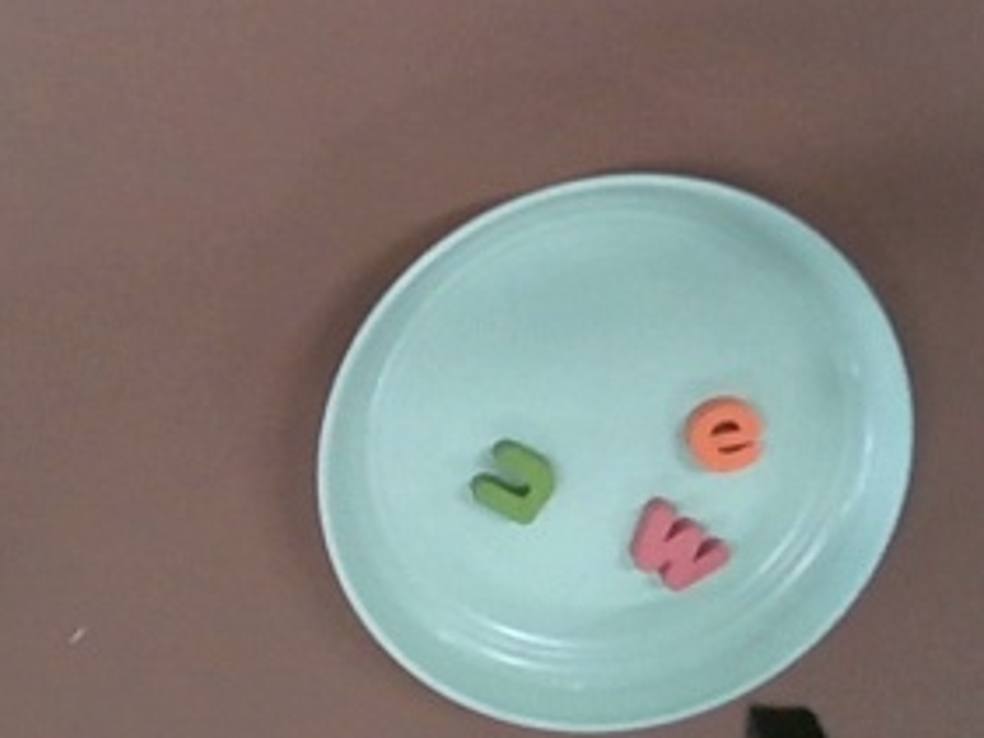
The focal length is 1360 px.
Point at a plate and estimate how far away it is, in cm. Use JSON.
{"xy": [590, 309], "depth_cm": 44.7}
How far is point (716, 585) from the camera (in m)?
0.48
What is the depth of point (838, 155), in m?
0.45
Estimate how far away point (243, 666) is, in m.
0.47
